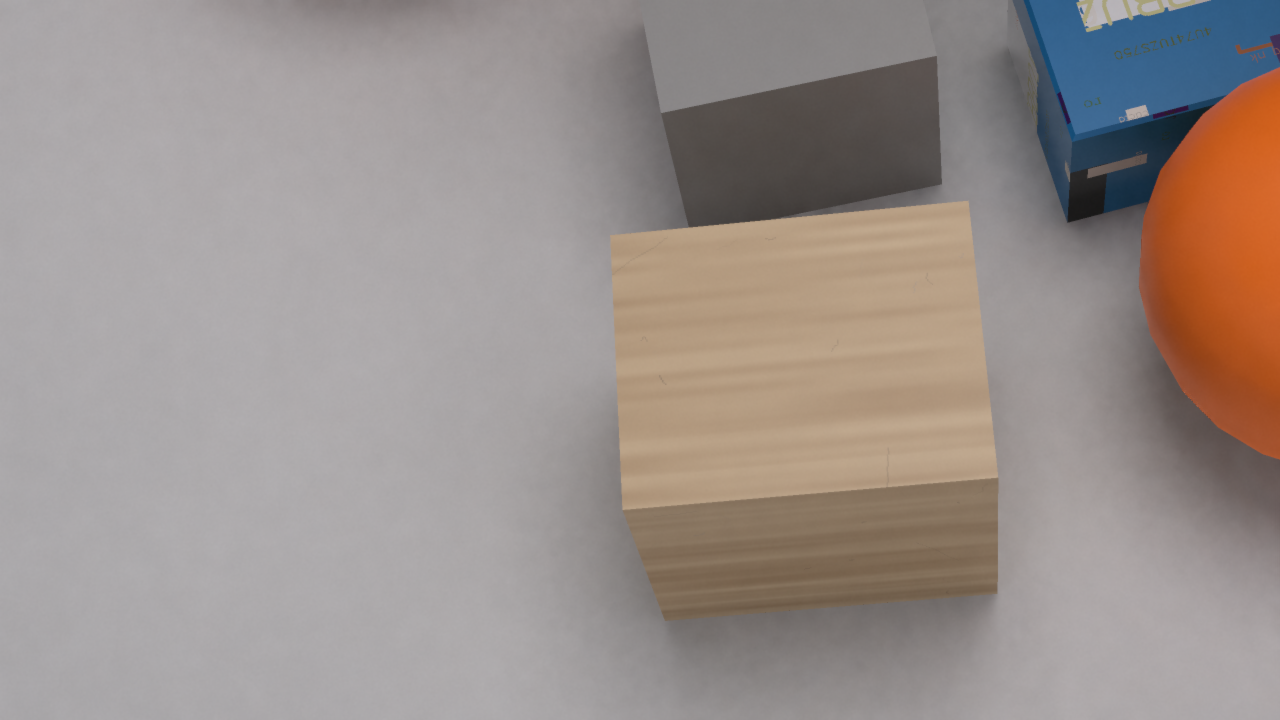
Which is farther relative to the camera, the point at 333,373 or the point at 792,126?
the point at 333,373

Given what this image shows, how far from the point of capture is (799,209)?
48.1cm

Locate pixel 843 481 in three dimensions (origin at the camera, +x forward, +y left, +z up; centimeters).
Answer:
(39.9, -3.1, -1.9)

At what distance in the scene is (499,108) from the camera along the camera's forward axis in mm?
499

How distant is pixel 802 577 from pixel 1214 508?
0.075 m

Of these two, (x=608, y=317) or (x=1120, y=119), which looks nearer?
(x=1120, y=119)

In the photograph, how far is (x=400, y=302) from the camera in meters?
0.485

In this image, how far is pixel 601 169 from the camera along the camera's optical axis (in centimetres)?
49.1

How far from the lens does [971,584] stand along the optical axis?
44.3 centimetres

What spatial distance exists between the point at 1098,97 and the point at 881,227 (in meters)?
0.057

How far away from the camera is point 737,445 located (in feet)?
1.324

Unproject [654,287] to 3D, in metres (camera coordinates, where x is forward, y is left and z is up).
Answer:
(0.416, -0.002, 0.012)

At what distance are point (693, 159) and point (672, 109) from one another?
19 millimetres

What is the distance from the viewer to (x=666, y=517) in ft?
1.331

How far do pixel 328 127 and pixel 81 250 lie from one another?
5.3 cm

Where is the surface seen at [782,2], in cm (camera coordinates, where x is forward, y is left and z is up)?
(44.5, -2.5, 6.2)

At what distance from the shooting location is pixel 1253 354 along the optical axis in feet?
1.338

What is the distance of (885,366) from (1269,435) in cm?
6.6

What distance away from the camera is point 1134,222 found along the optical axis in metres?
0.473

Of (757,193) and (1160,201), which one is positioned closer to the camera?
(1160,201)

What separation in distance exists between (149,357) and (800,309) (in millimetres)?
141
